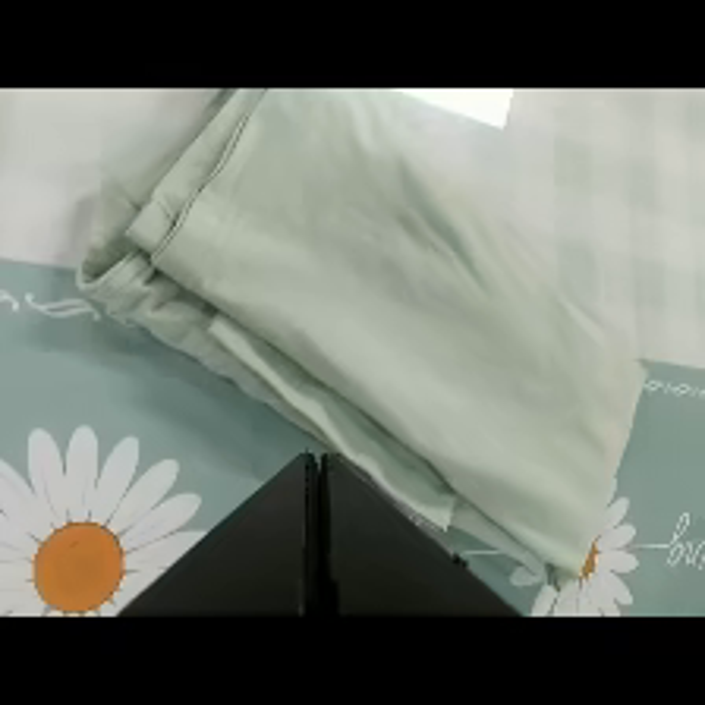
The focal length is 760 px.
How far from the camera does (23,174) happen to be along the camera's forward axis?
0.339 meters

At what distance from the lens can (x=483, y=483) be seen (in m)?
0.456

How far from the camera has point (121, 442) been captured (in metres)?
0.343

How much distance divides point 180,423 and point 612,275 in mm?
351

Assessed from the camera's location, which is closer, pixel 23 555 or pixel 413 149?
pixel 23 555

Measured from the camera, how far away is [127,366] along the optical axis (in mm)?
350

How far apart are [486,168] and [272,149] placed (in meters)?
0.162

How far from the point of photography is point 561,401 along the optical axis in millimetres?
504

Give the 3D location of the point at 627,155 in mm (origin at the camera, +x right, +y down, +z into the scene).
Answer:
(232, -162, 585)

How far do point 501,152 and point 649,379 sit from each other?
0.201 m

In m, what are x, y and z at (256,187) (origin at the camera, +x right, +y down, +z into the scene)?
(-0.038, -0.095, 0.403)

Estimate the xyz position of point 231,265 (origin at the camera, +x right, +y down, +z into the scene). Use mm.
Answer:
(-50, -51, 388)

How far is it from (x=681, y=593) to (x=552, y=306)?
229mm

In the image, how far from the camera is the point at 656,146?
0.608m

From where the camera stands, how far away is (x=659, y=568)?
53.3 centimetres

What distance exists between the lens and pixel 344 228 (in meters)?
0.431

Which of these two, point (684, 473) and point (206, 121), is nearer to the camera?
point (206, 121)

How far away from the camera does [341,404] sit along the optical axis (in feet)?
1.347

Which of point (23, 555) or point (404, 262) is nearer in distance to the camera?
point (23, 555)

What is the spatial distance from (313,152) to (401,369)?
0.133m

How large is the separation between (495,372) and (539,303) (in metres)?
0.067
